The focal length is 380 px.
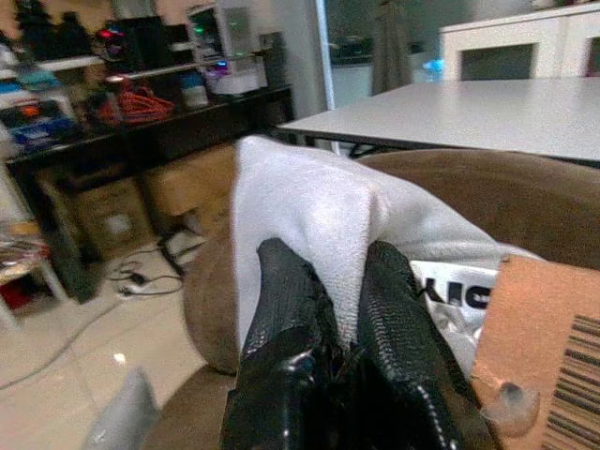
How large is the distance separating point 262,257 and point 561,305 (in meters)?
0.06

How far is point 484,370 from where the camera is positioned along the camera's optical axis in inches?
2.88

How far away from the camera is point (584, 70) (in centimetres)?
100.0

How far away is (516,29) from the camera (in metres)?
1.08

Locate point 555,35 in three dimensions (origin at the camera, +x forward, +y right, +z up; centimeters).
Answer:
(101.9, 67.2, 50.3)

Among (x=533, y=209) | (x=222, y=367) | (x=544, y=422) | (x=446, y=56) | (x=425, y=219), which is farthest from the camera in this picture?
(x=446, y=56)

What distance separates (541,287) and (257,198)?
0.07 metres

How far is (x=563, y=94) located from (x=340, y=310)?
106.0 centimetres

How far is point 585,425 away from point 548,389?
1.9 cm

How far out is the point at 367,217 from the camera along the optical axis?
0.07 m

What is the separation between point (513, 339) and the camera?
0.236 ft

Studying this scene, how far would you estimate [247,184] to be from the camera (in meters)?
0.12

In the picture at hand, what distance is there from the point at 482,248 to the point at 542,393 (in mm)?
38

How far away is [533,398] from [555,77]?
4.126ft

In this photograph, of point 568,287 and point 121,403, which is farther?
point 121,403

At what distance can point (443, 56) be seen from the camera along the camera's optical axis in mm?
1295

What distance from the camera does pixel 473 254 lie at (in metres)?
0.10

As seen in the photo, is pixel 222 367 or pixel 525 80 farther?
pixel 525 80

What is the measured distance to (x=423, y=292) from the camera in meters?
0.09

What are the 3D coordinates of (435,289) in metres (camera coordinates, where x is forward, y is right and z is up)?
(0.088, 0.030, -0.015)

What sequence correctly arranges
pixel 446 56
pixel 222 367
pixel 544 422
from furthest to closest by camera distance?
pixel 446 56
pixel 222 367
pixel 544 422

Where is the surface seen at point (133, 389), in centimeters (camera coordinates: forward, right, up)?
(76.0, -33.8, -33.1)

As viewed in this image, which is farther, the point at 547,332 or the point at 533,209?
the point at 533,209
